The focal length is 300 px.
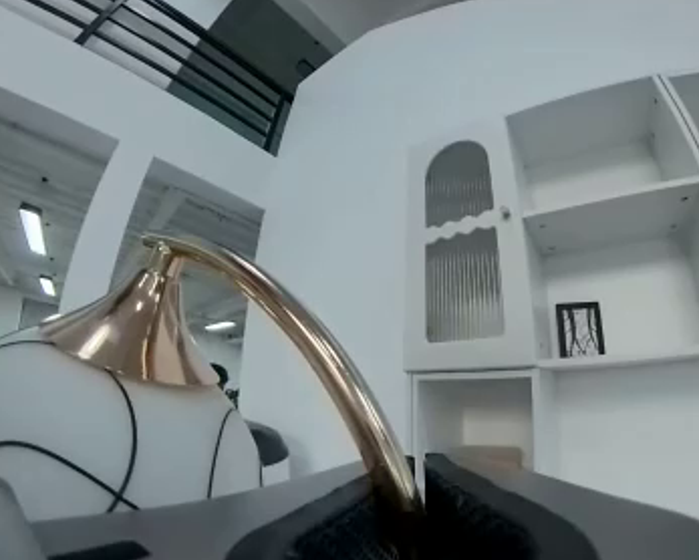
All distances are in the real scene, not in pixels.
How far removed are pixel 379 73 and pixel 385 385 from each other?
1.758 metres

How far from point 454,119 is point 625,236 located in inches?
33.31

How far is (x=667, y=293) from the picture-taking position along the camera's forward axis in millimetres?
470

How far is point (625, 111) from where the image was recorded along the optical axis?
0.529 meters

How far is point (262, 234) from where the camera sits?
2030mm

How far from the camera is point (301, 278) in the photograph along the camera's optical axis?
1.554 m

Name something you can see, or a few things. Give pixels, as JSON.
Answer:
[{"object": "white globe shade", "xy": [67, 422]}]

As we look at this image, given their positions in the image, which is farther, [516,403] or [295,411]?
[295,411]

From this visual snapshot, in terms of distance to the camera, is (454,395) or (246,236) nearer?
(454,395)

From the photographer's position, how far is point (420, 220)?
0.756m

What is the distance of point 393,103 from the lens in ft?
4.815

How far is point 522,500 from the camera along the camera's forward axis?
0.194 feet

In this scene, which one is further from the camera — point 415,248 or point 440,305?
point 415,248

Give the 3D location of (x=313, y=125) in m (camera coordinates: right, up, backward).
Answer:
(-0.277, 1.051, -2.035)

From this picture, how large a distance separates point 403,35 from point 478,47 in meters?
0.742

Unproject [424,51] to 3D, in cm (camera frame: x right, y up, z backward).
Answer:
(34.7, 128.5, -146.4)

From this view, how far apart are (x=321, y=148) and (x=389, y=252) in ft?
3.356

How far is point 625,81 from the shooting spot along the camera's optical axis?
0.462 meters
